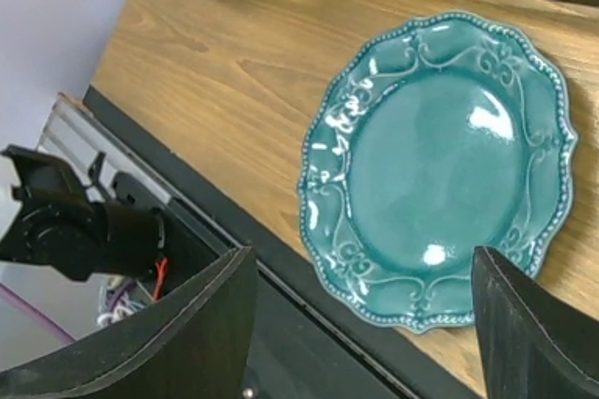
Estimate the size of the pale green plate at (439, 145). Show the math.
Physical size ≈ 19.9 cm
Opposite edges: (425, 328), (448, 13)
Size in pixels = √((448 − 425)² + (328 − 13)²) = 316 px
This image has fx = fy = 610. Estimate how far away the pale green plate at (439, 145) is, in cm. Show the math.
Depth = focal length × physical size ÷ size in pixels = 610 × 19.9 ÷ 316 = 38.4 cm
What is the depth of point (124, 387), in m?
0.07
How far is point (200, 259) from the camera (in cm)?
52.2
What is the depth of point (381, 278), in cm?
39.6
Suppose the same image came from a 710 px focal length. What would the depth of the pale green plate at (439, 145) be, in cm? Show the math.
Depth = focal length × physical size ÷ size in pixels = 710 × 19.9 ÷ 316 = 44.7 cm
